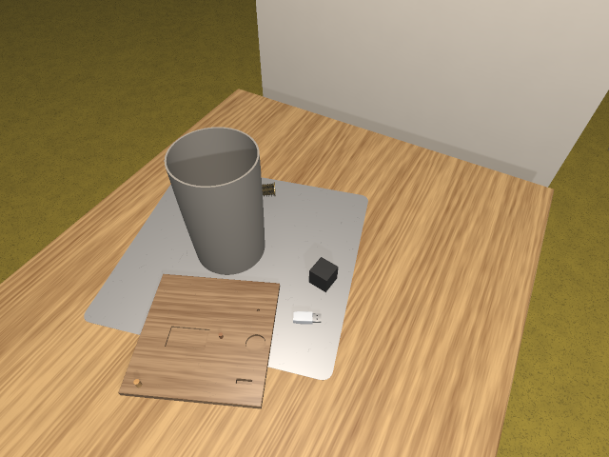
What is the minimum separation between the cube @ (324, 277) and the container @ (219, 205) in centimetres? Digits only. 8.5
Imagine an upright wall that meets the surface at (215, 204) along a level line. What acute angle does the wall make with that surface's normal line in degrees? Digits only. 89
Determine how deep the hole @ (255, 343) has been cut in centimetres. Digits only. 0.5
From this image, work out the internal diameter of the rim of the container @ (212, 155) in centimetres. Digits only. 11.3
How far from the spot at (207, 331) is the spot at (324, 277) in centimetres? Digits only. 17.6
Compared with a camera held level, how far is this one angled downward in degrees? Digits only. 49
